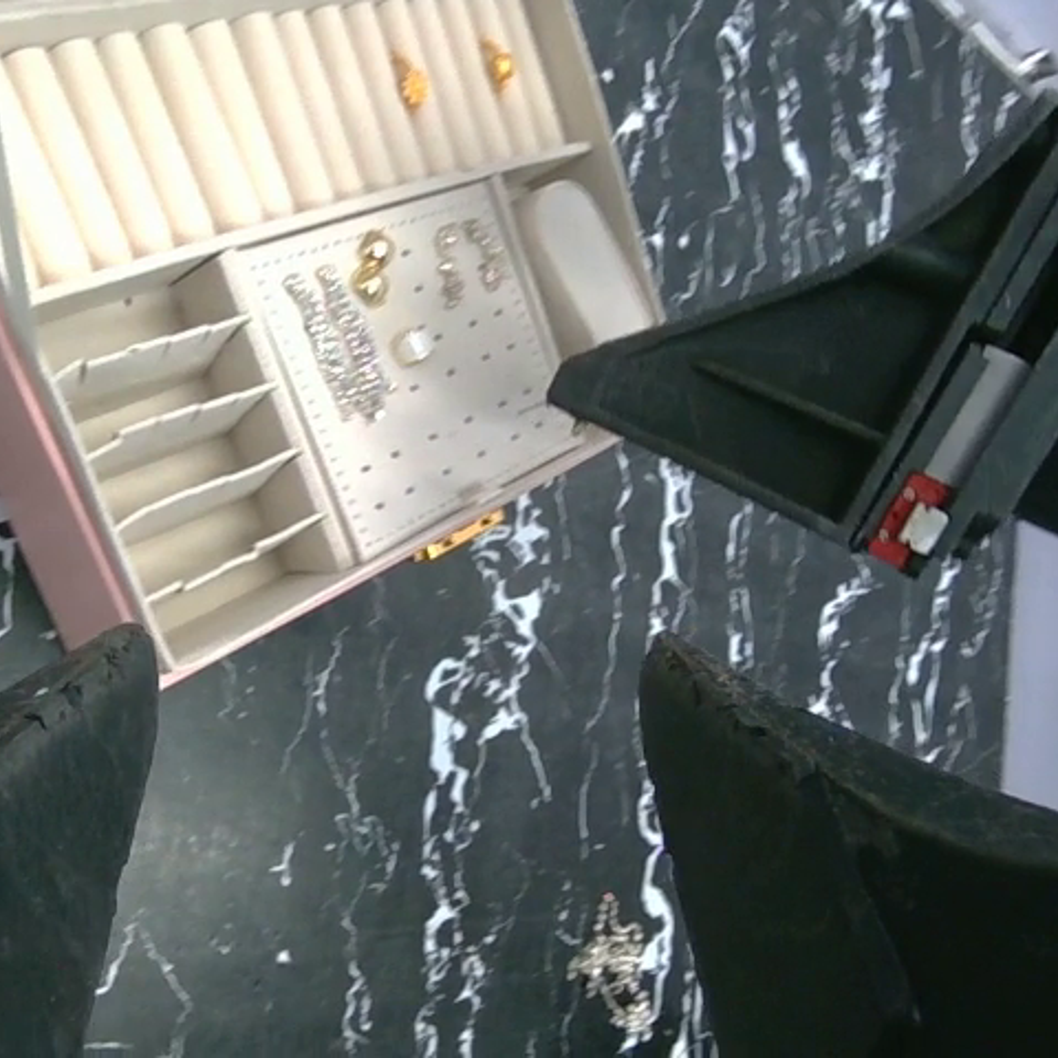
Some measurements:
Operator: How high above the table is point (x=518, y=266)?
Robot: 8 centimetres
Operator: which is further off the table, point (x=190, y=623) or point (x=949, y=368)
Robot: point (x=949, y=368)
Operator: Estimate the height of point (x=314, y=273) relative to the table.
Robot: 8 centimetres
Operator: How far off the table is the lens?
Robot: 32 centimetres
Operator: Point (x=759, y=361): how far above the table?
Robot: 19 centimetres
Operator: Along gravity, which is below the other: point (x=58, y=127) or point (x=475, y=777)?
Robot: point (x=475, y=777)
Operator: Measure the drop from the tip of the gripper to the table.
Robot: 20 centimetres
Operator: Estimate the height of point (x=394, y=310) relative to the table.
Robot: 8 centimetres
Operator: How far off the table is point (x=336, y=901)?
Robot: 0 centimetres
